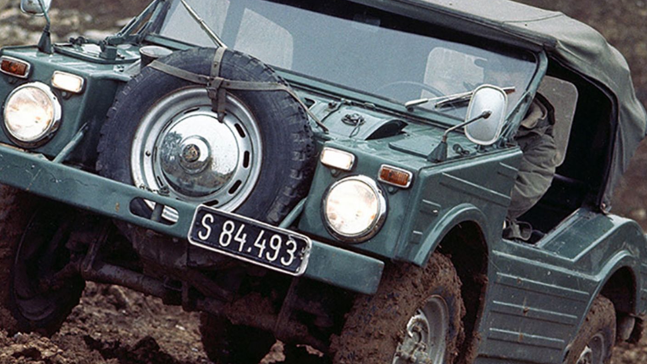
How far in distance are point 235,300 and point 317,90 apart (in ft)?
4.13

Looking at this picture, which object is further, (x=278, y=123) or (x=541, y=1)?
(x=541, y=1)

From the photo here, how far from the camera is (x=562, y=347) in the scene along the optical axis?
11.7 metres

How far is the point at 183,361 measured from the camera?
12152 millimetres

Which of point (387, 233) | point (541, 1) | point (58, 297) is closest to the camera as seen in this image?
point (387, 233)

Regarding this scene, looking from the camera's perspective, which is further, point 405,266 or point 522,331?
point 522,331

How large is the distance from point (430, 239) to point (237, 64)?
3.23 feet

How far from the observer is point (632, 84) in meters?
12.6

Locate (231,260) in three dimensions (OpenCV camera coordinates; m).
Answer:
(-0.35, 0.30, 8.79)

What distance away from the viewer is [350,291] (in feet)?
28.6

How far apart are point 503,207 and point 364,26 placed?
3.83 feet

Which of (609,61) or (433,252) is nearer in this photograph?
(433,252)

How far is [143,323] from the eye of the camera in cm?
1418

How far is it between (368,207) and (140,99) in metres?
1.06

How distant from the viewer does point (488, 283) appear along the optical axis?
989 cm

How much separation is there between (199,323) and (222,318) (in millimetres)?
2158

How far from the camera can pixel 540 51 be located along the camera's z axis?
34.2 feet

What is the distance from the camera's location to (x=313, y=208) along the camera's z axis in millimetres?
8417

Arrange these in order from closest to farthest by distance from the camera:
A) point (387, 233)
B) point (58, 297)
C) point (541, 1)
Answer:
point (387, 233) → point (58, 297) → point (541, 1)

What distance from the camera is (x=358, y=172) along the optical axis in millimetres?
8378

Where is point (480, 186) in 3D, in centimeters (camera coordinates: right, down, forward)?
(63, 2, 930)

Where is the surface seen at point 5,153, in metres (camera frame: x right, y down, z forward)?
(-1.21, -0.11, 8.88)

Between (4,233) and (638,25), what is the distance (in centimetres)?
2097
